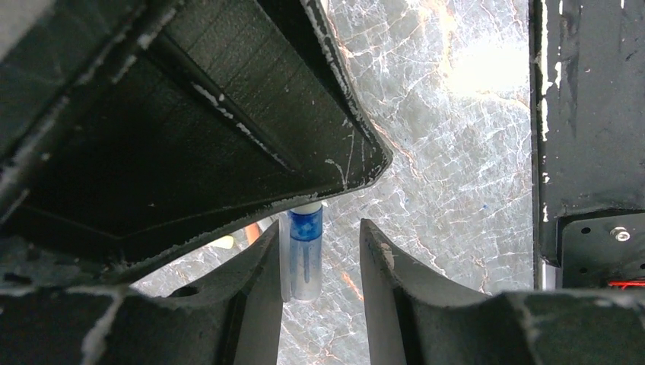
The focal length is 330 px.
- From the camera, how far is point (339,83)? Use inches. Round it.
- 3in
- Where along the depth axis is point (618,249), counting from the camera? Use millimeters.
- 248mm
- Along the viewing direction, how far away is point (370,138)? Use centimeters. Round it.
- 9cm
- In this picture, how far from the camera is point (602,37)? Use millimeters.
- 191mm
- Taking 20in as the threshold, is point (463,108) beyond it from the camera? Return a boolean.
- false
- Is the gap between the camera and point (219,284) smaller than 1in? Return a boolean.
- false
